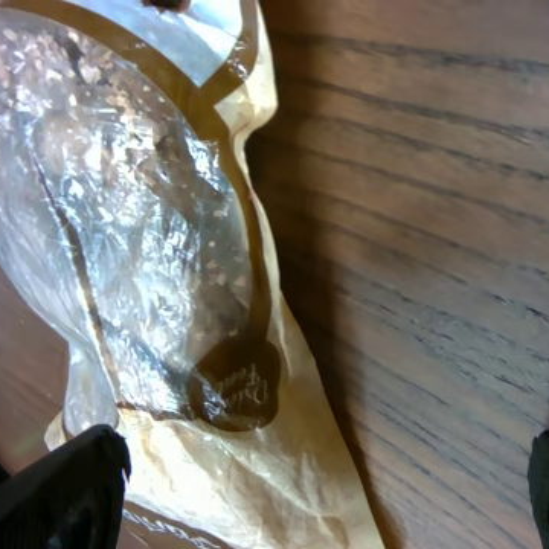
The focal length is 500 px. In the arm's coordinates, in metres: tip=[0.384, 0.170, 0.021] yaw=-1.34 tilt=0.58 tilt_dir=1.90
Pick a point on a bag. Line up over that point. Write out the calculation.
Bag: at (80, 107)
Spot straight below the gripper: (405, 373)
Error right in the image: about -0.056 m
Error up in the image: about 0.059 m
Image right, in the arm's axes = (cos(yaw), sin(yaw)) = (cos(-1.34), sin(-1.34)) = (0.229, -0.973)
Image up, in the arm's axes = (-sin(yaw), cos(yaw)) = (0.973, 0.229)
Move = error right * image right + error up * image up = -0.056 * (0.229, -0.973) + 0.059 * (0.973, 0.229) = (0.045, 0.068) m
Goal = tip + move = (0.384, 0.170) + (0.045, 0.068) = (0.429, 0.238) m
Distance to move = sqrt(0.045^2 + 0.068^2) = 0.082 m
Already lined up (within 0.02 m)? 0.082 >= 0.02, so no
